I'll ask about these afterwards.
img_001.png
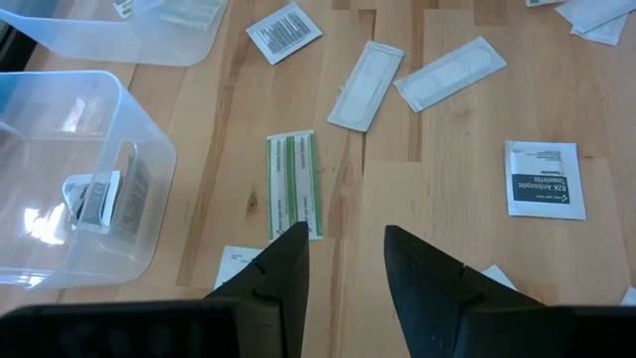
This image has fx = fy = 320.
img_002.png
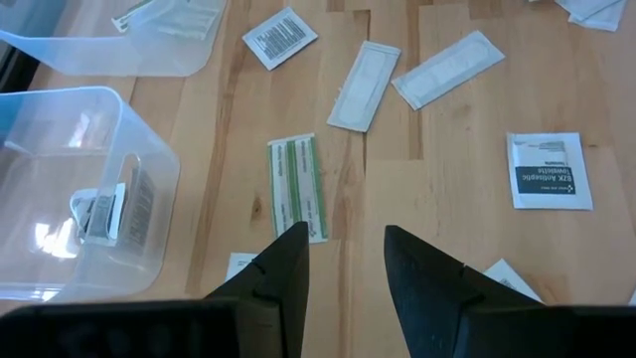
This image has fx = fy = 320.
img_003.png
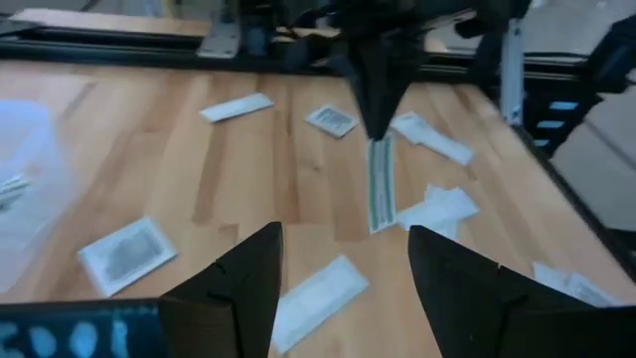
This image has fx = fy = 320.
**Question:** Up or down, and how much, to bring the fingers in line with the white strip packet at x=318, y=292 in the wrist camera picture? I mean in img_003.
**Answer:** Just 11.5 centimetres down.

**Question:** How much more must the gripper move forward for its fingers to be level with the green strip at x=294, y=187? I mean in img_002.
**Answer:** 14.0 centimetres or so.

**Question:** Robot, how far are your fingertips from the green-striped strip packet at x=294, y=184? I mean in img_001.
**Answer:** That's about 14.7 centimetres.

